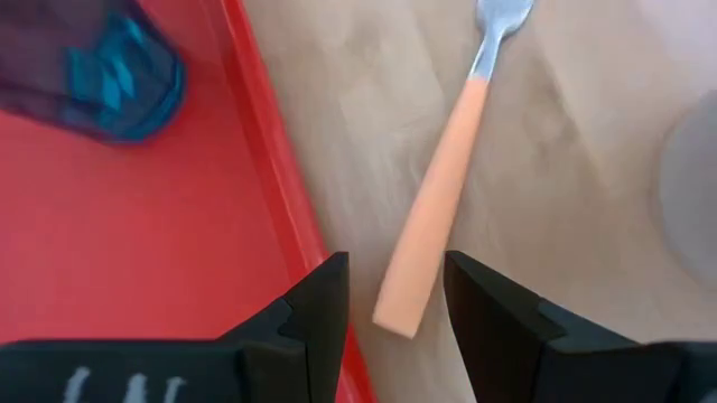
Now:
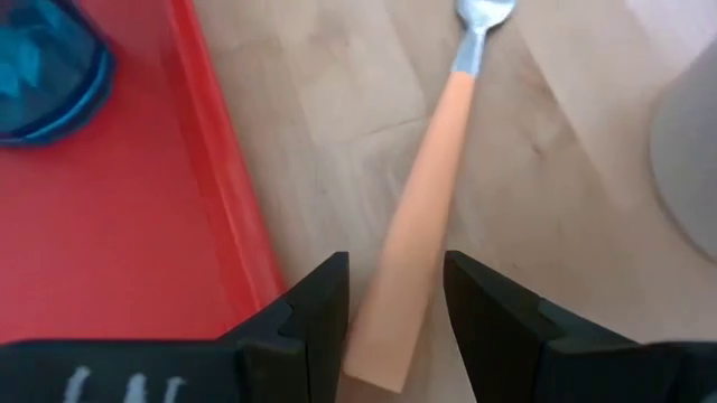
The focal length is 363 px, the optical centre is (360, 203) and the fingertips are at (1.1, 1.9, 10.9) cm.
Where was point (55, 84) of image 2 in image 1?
[147, 95]
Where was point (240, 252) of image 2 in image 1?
[296, 229]
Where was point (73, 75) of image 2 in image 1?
[157, 88]
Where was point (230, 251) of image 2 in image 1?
[287, 227]
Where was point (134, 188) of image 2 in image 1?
[210, 178]
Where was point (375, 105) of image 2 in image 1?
[402, 105]
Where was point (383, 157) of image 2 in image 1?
[407, 151]
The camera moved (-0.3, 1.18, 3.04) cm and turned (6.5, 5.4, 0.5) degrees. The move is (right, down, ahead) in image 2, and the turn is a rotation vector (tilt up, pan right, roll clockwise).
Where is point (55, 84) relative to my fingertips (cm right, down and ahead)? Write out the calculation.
Same point in image 1: (147, 95)
Lens distortion: small
Without the rotation = (147, 95) rotated by (-6.5, -5.4, -0.5) degrees = (104, 135)
Parallax in y = 135 - 84 = 51 px
Pixels from centre = 135 - 203 = -68 px
Depth = (focal length × move down - pixels from centre × move ahead) / parallax = (363 × 1.18 - (-68) × 3.04) / 51 = (428.34 - (-206.72)) / 51 = 635.06 / 51 = 12.5 cm
Right of the camera ≈ -10.7 cm
Down from the camera ≈ -4.1 cm
Offset = (right, down, depth) - fingertips = (-10.7, -4.1, 12.5) - (1.1, 1.9, 10.9) = (-11.8, -6.0, 1.6) cm
Between the fingers? no
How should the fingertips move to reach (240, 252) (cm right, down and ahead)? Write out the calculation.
Same point in image 1: (296, 229)
Lens distortion: small
Without the rotation = (296, 229) rotated by (-6.5, -5.4, -0.5) degrees = (259, 273)
Parallax in y = 273 - 252 = 21 px
Pixels from centre = 273 - 203 = 70 px
Depth = (focal length × move down - pixels from centre × move ahead) / parallax = (363 × 1.18 - 70 × 3.04) / 21 = (428.34 - 212.8) / 21 = 215.54 / 21 = 10.3 cm
Right of the camera = (x - centre x) × depth / focal length = (240 - 360) × 10.3 / 363 = -3.4 cm
Down from the camera = (y - centre y) × depth / focal length = (252 - 203) × 10.3 / 363 = 1.4 cm
Offset = (right, down, depth) - fingertips = (-3.4, 1.4, 10.3) - (1.1, 1.9, 10.9) = (-4.5, -0.5, -0.6) cm
Between the fingers? maybe
